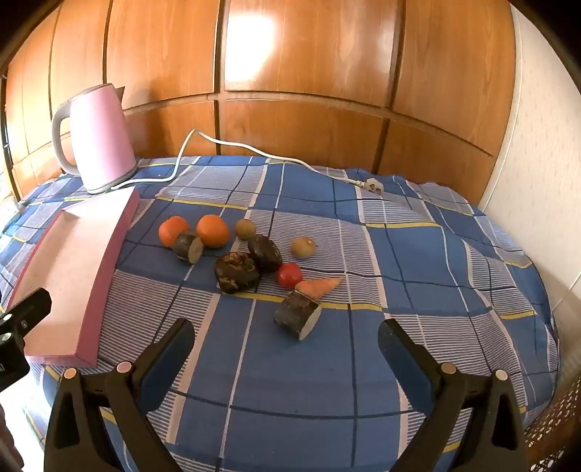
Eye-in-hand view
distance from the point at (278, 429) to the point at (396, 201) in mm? 422 millimetres
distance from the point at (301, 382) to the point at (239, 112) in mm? 522 millimetres
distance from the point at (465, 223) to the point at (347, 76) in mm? 411 millimetres
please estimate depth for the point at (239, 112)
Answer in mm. 432 millimetres
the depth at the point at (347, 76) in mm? 351 millimetres
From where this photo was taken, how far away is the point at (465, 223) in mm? 373 millimetres
